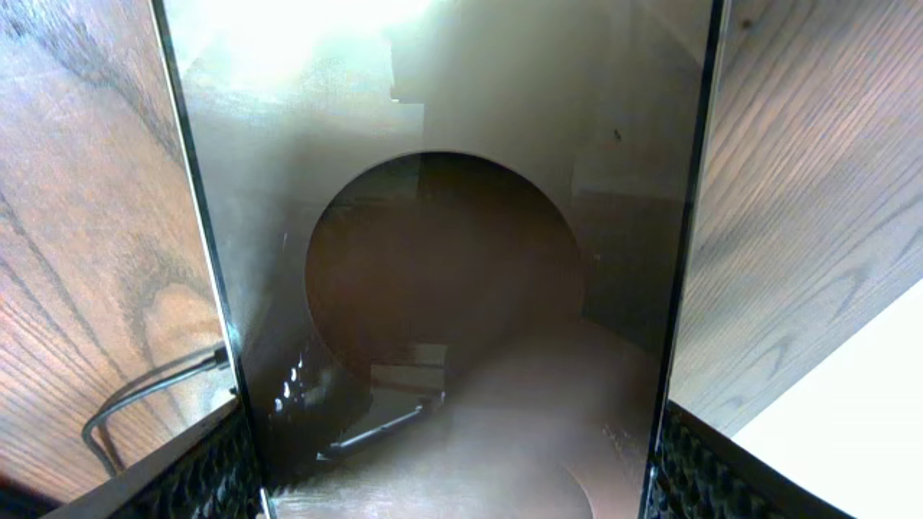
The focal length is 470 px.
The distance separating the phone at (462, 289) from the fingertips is 3.2 cm.
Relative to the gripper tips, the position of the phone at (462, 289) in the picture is higher.
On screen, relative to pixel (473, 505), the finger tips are higher.
